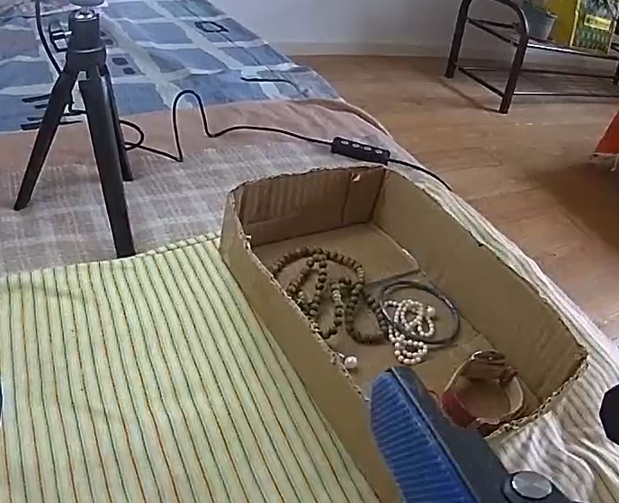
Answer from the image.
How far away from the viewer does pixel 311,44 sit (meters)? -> The depth is 1.954 m.
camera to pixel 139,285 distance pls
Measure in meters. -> I'd say 0.410 m.
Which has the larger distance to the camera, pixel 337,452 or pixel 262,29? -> Probably pixel 262,29.
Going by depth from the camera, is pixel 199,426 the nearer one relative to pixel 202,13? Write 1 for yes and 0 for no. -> 1
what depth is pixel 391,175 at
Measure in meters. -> Around 0.495 m.
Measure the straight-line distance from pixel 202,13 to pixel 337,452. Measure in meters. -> roughly 1.075 m
